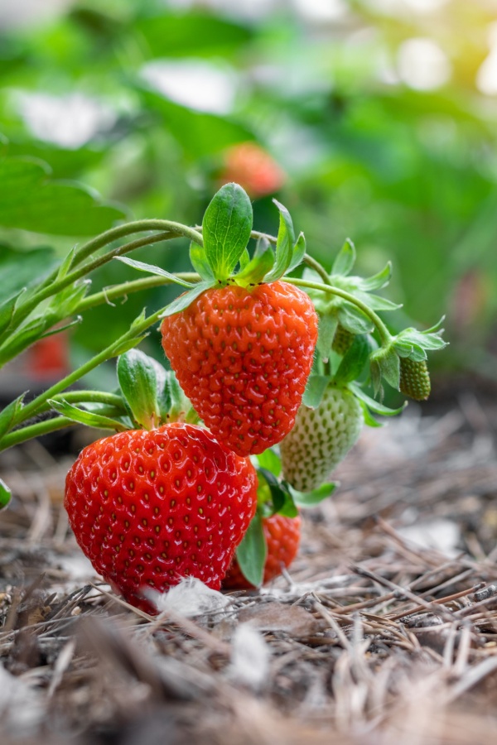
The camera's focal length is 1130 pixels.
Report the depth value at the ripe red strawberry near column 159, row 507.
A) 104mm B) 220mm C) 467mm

B

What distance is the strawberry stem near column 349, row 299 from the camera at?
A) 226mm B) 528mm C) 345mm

A

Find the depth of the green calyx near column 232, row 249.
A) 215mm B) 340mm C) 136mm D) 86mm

A

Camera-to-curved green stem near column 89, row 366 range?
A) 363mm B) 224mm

B

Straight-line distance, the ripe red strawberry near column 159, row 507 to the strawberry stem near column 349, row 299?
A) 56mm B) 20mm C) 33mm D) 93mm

A

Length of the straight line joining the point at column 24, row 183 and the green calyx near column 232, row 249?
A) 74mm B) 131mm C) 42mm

A

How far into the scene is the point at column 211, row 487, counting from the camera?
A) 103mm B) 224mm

B

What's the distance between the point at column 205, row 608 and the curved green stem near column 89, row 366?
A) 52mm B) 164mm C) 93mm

A

